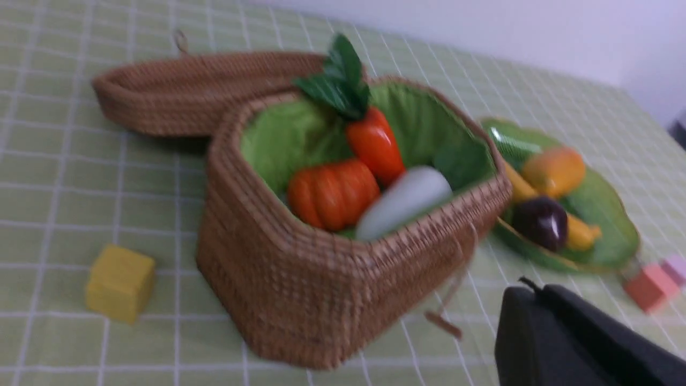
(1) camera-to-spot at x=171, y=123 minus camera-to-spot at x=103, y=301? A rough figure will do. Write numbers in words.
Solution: Three inches
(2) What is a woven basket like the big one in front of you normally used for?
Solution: It is normally used for holding or carrying things such as food.
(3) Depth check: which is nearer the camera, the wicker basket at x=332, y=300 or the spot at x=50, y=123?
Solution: The wicker basket at x=332, y=300
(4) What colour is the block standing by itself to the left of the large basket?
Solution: The block is yellow.
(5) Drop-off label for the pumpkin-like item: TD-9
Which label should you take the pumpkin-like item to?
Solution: I should take it to the label TD-9.
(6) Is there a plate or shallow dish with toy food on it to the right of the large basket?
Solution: Yes, there is a green dish holding toy food to the right of the large basket.
